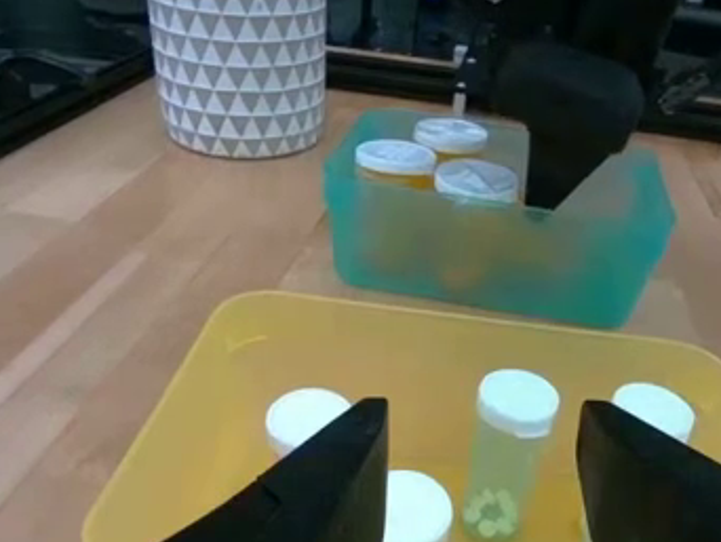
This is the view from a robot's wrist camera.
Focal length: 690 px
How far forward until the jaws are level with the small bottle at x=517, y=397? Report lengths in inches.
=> 4.2in or so.
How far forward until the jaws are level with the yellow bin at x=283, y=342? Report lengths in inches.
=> 5.8in or so.
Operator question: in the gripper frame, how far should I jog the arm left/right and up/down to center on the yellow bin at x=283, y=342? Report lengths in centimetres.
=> The alignment correction needed for the yellow bin at x=283, y=342 in the end effector's frame is 6.4cm to the left and 4.3cm down.
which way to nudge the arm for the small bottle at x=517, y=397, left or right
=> Should be right.
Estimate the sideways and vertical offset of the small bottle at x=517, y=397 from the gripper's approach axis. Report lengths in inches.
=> The gripper should go 0.8in to the right and 1.8in down.
